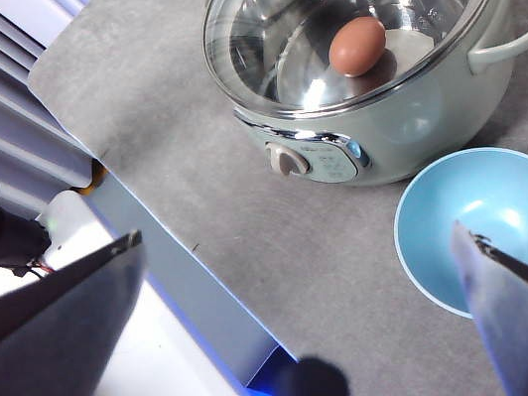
1. Confirm or deny: the brown egg seen at [358, 44] is wider than 3 centimetres.
yes
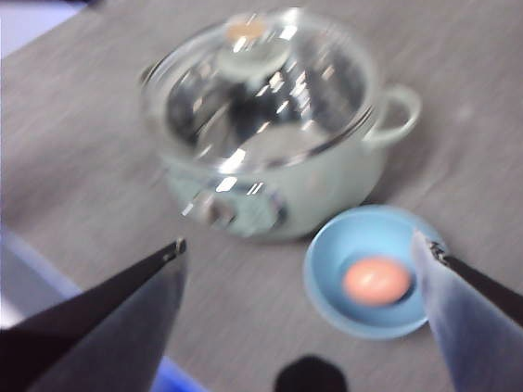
2. Confirm or deny: the egg is wider than 7 centimetres.
no
